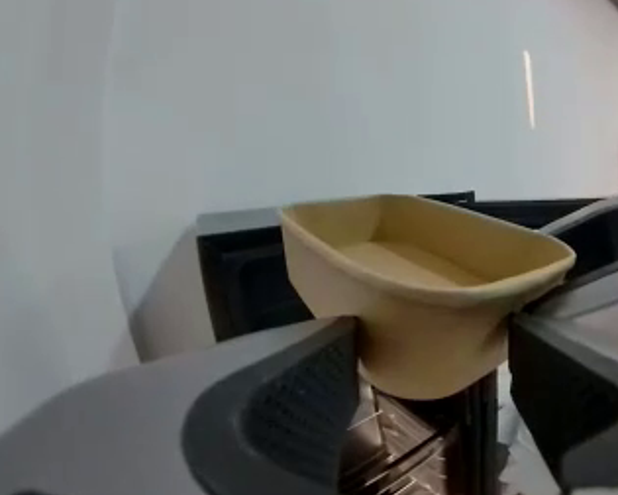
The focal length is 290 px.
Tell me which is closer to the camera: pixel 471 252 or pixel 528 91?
pixel 471 252

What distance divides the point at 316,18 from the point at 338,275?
0.775 meters

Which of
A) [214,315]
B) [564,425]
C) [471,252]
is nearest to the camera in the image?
[564,425]

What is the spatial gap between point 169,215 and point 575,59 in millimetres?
2077

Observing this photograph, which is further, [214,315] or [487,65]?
[487,65]

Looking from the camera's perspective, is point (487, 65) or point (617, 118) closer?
point (487, 65)

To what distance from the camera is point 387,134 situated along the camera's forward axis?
0.747 metres

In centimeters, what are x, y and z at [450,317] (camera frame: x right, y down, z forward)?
(3.8, 2.1, 7.9)

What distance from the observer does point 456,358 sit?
8.7cm

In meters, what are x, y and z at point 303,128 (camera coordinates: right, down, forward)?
(-0.025, -0.273, 0.681)

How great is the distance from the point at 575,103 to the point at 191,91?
5.984ft

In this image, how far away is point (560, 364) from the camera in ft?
0.180

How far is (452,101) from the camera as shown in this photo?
0.795 m

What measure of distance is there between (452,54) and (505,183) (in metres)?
0.538

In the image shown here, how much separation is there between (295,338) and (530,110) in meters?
1.390

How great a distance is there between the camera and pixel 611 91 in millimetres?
1220

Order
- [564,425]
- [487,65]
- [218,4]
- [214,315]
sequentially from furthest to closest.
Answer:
[487,65] > [218,4] > [214,315] > [564,425]

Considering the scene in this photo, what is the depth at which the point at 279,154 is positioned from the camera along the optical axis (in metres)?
0.676

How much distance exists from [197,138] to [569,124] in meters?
1.692

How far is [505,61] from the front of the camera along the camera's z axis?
2.742 ft

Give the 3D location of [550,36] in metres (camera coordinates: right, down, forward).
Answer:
(1.166, -1.075, 0.908)

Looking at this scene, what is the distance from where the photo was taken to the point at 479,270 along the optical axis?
0.445 ft

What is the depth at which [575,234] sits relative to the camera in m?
0.127
